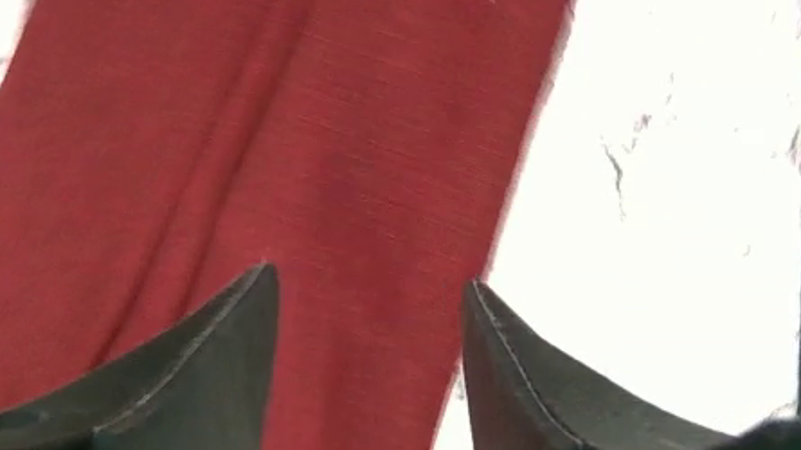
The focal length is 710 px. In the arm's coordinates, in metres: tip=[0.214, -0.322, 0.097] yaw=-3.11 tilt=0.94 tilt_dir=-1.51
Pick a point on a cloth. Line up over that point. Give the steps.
Cloth: at (283, 58)
Where the gripper would land: (384, 284)
Error right in the picture ≈ -0.032 m
Error up in the picture ≈ 0.072 m
Picture right, in the arm's axes = (cos(yaw), sin(yaw)) = (cos(-3.11), sin(-3.11)) = (-1.000, -0.032)
Picture up, in the arm's axes = (-sin(yaw), cos(yaw)) = (0.032, -1.000)
Move = error right × picture right + error up × picture up = -0.032 × (-1.000, -0.032) + 0.072 × (0.032, -1.000) = (0.034, -0.071) m
New position = tip + move = (0.214, -0.322) + (0.034, -0.071) = (0.248, -0.393) m
Length of the move = √(0.034² + (-0.071)²) = 0.079 m
Lined up already (within 0.02 m)? 0.079 ≥ 0.02, so no
